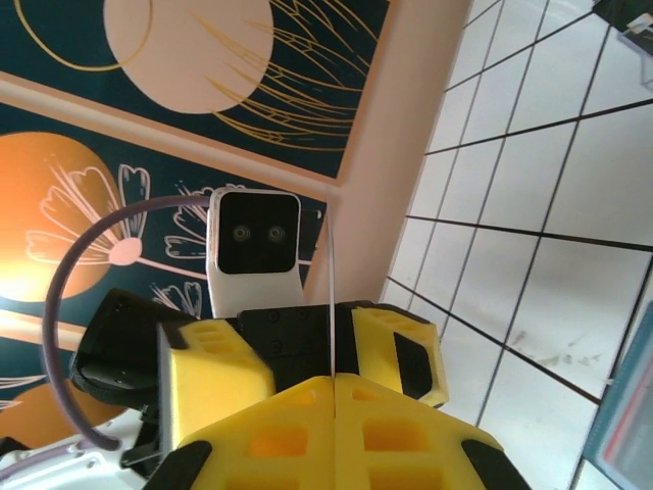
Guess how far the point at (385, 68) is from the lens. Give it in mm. 673 millimetres
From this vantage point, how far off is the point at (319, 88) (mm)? 663 millimetres
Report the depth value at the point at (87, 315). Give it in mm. 639 millimetres
